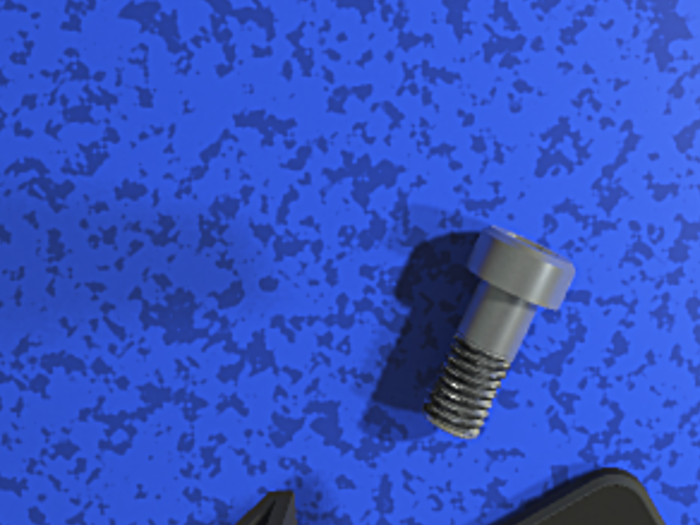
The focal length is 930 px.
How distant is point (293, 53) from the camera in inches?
9.25

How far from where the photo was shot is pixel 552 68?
0.228m

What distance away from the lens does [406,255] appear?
0.785ft

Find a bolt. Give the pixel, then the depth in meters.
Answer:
(495, 327), 0.219 meters

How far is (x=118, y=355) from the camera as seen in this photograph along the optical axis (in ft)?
0.824
